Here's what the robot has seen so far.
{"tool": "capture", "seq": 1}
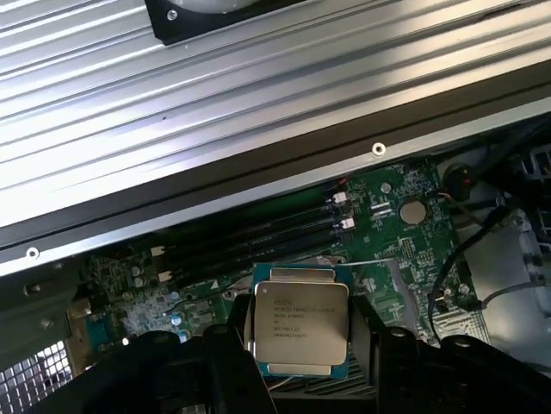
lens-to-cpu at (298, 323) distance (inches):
5.5
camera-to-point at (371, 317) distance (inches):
4.8
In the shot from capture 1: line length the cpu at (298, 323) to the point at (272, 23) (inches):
10.7
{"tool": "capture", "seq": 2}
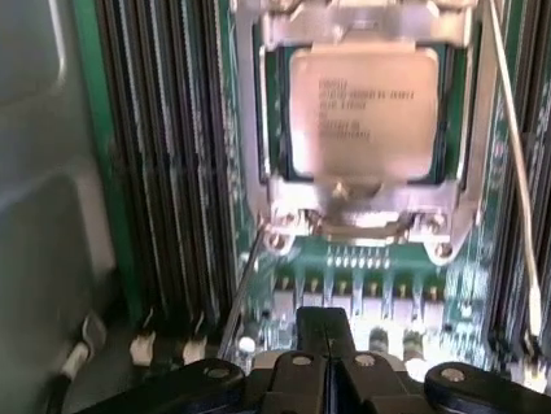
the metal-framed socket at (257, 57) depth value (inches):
5.9
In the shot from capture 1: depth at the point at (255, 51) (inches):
12.0
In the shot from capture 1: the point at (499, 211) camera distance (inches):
9.2
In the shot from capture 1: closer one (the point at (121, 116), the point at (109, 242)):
point at (109, 242)
